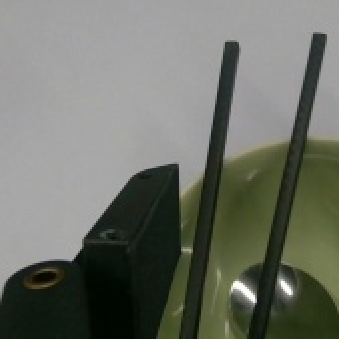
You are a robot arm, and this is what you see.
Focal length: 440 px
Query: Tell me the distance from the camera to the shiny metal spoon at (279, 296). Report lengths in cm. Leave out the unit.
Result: 17.7
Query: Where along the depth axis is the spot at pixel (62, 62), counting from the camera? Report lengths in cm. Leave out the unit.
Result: 31.3
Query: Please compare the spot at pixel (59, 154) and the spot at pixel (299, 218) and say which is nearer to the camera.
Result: spot at pixel (299, 218)
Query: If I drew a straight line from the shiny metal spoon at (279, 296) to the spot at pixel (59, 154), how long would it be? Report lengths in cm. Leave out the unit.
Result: 15.9
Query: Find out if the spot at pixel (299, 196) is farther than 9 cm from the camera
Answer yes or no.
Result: yes
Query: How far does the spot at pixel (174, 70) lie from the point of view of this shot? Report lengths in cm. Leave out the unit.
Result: 28.7
